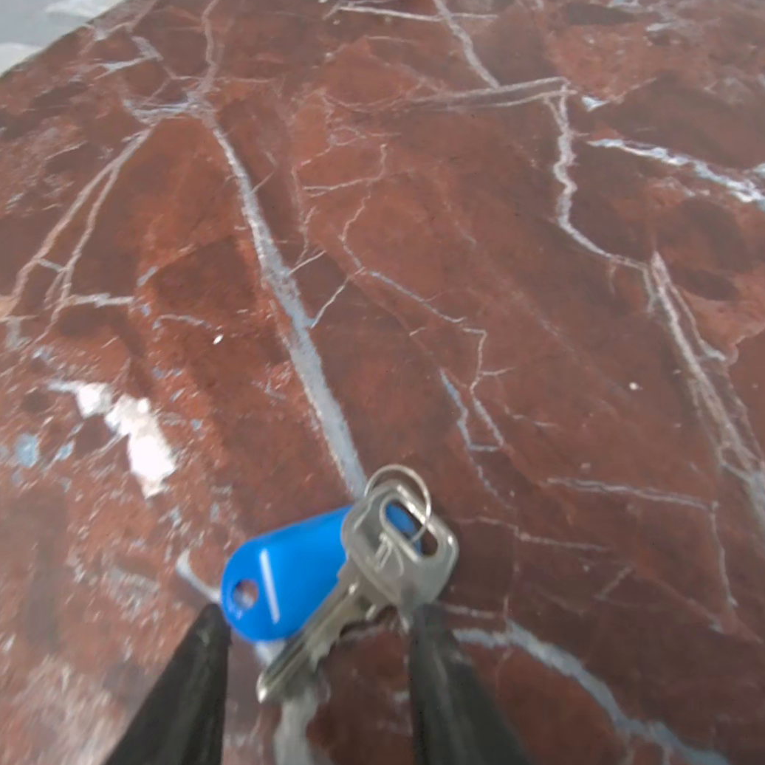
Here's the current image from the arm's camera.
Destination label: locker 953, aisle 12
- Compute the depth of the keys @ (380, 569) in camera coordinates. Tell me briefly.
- 11.4 cm or so.
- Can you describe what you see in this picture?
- A silver key on a ring with a blue plastic tag lies on a reddish-brown stone surface with pale veins, near two dark gripper fingers.
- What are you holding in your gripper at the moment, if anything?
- Nothing
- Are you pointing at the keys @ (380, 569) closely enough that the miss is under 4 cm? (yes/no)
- yes
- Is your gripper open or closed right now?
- Open
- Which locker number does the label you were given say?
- Locker 953
